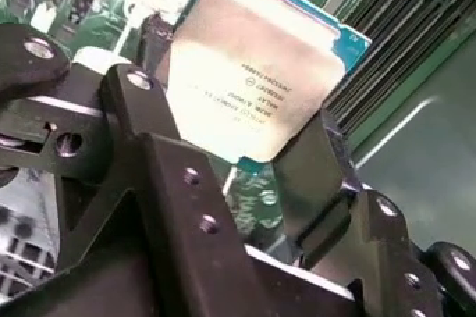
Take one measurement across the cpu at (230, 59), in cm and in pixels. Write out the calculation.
Physical size ≈ 4.4 cm
Edge pixels: (177, 28), (317, 111)
Size in the image = √((317 - 177)² + (111 - 28)²) = 163 px
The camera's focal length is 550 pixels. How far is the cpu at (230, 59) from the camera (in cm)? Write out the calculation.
Distance from the camera = focal length × physical size / size in the image = 550 × 4.4 / 163 = 14.8 cm
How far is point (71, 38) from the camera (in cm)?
22.7
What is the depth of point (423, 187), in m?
0.21
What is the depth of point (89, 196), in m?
0.11
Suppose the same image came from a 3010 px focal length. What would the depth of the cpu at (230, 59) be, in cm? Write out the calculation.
Distance from the camera = focal length × physical size / size in the image = 3010 × 4.4 / 163 = 81.3 cm
